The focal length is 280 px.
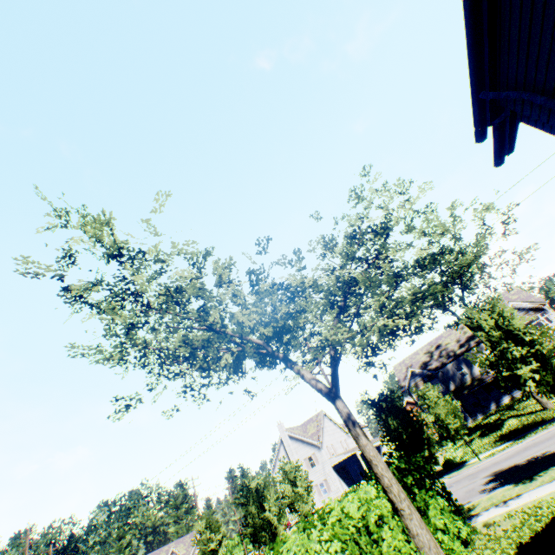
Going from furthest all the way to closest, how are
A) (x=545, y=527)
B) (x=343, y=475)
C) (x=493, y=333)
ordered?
1. (x=343, y=475)
2. (x=493, y=333)
3. (x=545, y=527)

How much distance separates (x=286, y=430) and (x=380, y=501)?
4201 cm

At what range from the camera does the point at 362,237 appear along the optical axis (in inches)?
484

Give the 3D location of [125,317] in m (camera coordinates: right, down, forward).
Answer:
(-6.47, 1.71, 11.79)

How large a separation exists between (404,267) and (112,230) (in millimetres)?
9845

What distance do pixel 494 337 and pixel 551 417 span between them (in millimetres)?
16295

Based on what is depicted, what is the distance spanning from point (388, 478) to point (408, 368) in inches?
1592

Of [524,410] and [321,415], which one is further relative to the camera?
[321,415]

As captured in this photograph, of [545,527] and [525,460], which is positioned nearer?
[545,527]

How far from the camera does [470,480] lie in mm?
17938

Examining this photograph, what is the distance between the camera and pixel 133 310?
9.56 meters

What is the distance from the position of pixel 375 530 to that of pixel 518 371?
10053 millimetres

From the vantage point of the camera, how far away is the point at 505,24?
4.30 meters

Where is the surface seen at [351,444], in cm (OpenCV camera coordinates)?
(1300, 2927, 4866)

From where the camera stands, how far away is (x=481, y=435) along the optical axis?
2677 cm

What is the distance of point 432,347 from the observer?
43156 millimetres

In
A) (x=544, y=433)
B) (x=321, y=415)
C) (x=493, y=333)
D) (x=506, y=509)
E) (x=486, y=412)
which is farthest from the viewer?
(x=321, y=415)

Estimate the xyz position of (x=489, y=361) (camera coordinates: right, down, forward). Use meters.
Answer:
(10.31, 4.07, 13.49)

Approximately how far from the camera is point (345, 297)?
1254 centimetres

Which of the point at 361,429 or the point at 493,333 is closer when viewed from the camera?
the point at 361,429

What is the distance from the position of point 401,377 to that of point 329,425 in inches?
593

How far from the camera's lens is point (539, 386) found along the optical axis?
12.6m

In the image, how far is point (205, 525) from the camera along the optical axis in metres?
33.8
